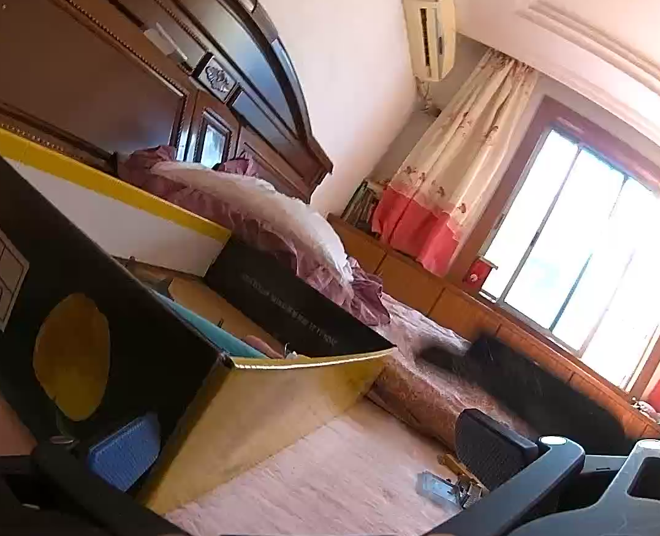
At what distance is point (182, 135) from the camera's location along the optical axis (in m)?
1.102

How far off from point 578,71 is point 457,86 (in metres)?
0.908

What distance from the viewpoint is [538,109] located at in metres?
3.003

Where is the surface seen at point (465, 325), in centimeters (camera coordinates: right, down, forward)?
(77.5, 32.0, 250.9)

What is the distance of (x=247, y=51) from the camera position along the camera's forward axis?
1292mm

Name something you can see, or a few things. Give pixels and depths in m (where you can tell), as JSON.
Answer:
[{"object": "bed", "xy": [317, 477], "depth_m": 0.323}, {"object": "yellow box", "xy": [280, 403]}]

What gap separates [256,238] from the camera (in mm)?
734

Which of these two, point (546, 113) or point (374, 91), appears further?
point (546, 113)

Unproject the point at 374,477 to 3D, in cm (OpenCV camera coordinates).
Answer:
(4.3, 19.4, 39.0)

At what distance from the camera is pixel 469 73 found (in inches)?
118.97

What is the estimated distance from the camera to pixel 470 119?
2.902 meters

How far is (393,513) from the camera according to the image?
1.086ft

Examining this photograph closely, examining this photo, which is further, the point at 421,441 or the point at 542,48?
the point at 542,48

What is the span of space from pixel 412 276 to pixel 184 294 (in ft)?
7.111

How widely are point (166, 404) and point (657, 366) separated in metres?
3.376

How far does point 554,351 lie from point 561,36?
2.000 m

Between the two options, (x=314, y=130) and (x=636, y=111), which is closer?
(x=314, y=130)

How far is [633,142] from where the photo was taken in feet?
9.047
